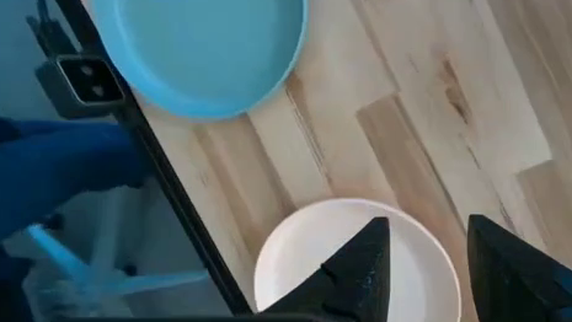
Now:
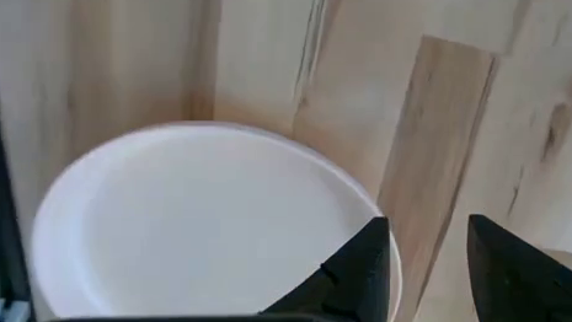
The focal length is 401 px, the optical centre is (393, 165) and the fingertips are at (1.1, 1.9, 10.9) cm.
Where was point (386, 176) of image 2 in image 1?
[393, 189]
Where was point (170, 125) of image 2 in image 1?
[283, 220]
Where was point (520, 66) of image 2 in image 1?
[409, 89]
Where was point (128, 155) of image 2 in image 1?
[281, 244]
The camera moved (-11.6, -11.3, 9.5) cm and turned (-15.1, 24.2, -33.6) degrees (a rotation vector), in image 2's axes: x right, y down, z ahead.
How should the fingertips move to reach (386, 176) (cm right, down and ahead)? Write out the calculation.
Same point in image 1: (393, 189)
Lens distortion: small
With the camera's turn undone = (393, 189) rotated by (15.1, -24.2, 33.6) degrees = (238, 26)
Shift in y = 26 - 176 = -150 px
Pixels from centre = 26 - 165 = -139 px
Depth = (focal length * move down - pixels from centre * move ahead) / shift = (401 * (-11.3) - (-139) * 9.5) / (-150) = (-4531.3 - (-1320.5)) / (-150) = -3210.8 / (-150) = 21.4 cm
Right of the camera = (x - centre x) * depth / focal length = (386 - 393) * 21.4 / 401 = -0.4 cm
Down from the camera = (y - centre y) * depth / focal length = (176 - 165) * 21.4 / 401 = 0.6 cm
From the fingertips = (right, down, depth) - fingertips = (-0.4, 0.6, 21.4) - (1.1, 1.9, 10.9) = (-1.5, -1.3, 10.5) cm
Between the fingers? no
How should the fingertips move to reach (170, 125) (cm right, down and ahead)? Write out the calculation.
Same point in image 1: (283, 220)
Lens distortion: small
With the camera's turn undone = (283, 220) rotated by (15.1, -24.2, 33.6) degrees = (85, -30)
Shift in y = -30 - 125 = -155 px
Pixels from centre = -30 - 165 = -195 px
Depth = (focal length * move down - pixels from centre * move ahead) / shift = (401 * (-11.3) - (-195) * 9.5) / (-155) = (-4531.3 - (-1852.5)) / (-155) = -2678.8 / (-155) = 17.3 cm
Right of the camera = (x - centre x) * depth / focal length = (170 - 393) * 17.3 / 401 = -9.6 cm
Down from the camera = (y - centre y) * depth / focal length = (125 - 165) * 17.3 / 401 = -1.7 cm
From the fingertips = (right, down, depth) - fingertips = (-9.6, -1.7, 17.3) - (1.1, 1.9, 10.9) = (-10.7, -3.6, 6.4) cm
Between the fingers? no
